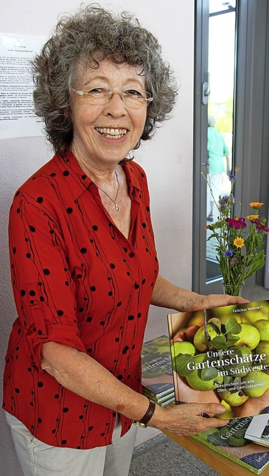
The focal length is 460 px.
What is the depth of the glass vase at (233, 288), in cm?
175.0
